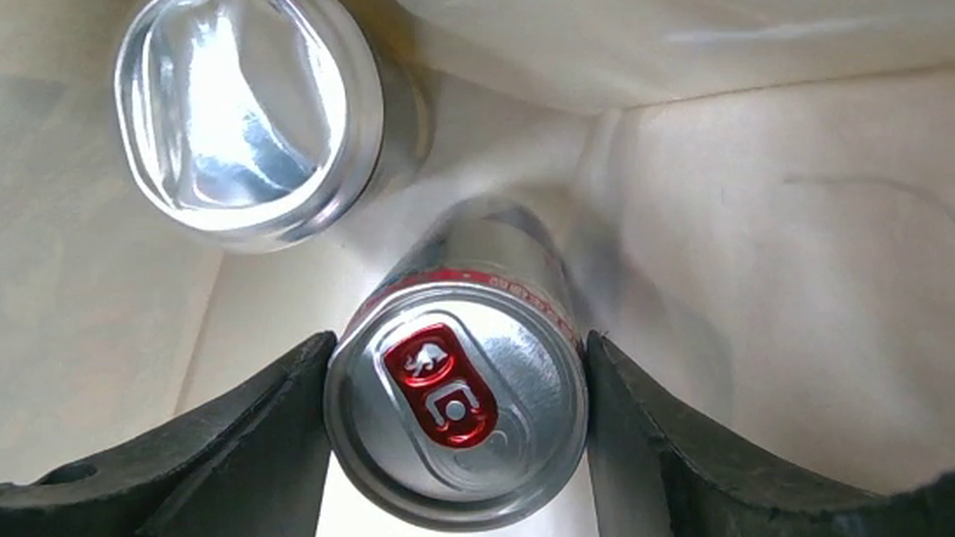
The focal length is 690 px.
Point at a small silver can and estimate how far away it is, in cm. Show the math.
Position in the image: (264, 112)
Opposite edges: (132, 173), (363, 33)
Apparent size = sqrt((363 - 132)**2 + (173 - 33)**2) = 270 px
Actual size ~ 5.2 cm
Depth = focal length * actual size / apparent size = 690 * 5.2 / 270 = 13.3 cm
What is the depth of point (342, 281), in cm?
28.1
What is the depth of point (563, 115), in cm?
26.2
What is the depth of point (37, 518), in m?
0.049
